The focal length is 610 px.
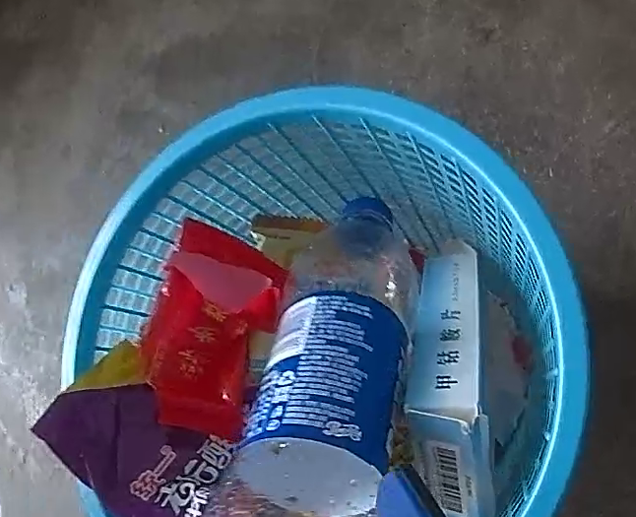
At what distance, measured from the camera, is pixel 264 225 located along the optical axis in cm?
34.0

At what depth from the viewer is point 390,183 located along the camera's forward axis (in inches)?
12.61

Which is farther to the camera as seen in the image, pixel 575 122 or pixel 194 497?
pixel 575 122

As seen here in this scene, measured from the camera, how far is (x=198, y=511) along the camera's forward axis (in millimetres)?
260

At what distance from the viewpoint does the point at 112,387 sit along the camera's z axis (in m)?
0.287

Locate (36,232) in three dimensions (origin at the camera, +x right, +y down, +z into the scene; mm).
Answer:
(-321, -35, 645)

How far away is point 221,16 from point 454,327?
0.467 meters

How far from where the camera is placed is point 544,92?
1.437 feet

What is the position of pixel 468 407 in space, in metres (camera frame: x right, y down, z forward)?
(0.057, 0.053, 0.217)

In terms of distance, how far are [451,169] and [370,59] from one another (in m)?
0.289

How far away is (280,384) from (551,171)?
0.972 ft

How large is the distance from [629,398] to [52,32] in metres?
0.771

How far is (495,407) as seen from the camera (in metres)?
0.242

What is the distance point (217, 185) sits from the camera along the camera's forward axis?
12.27 inches

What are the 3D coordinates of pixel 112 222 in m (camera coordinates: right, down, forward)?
(-0.106, -0.020, 0.302)

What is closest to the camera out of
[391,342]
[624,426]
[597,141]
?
[391,342]

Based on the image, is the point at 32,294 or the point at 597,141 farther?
the point at 32,294

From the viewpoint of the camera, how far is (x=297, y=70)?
538 millimetres

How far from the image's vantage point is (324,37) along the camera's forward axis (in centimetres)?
53.3

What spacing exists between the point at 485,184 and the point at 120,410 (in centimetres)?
19.9

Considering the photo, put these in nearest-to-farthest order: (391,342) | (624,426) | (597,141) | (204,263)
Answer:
(391,342)
(204,263)
(624,426)
(597,141)

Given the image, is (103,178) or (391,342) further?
(103,178)

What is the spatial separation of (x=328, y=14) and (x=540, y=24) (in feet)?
0.642
